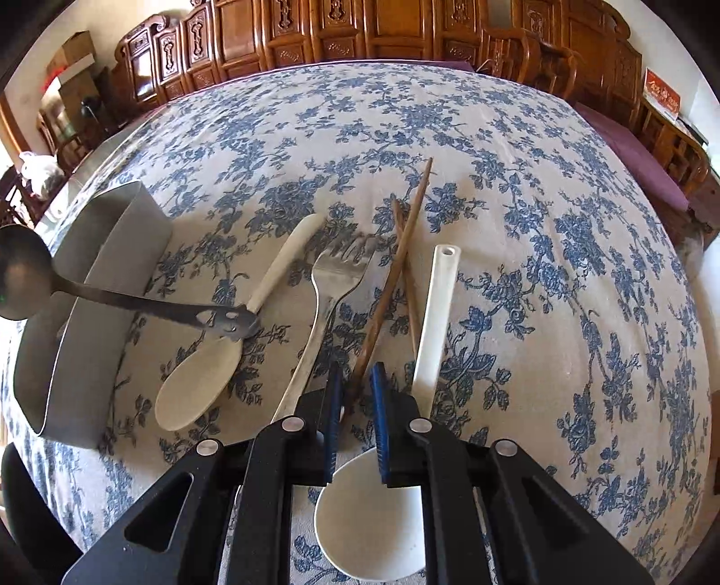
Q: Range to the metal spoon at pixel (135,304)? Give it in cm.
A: The camera is 14.5 cm from the metal spoon at pixel (135,304).
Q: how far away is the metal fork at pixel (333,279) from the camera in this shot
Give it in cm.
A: That's 14.1 cm.
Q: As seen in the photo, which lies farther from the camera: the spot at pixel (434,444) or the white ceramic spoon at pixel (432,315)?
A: The white ceramic spoon at pixel (432,315) sits farther back.
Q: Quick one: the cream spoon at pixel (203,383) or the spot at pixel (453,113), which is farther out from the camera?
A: The spot at pixel (453,113) is more distant.
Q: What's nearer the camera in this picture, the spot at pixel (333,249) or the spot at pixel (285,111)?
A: the spot at pixel (333,249)
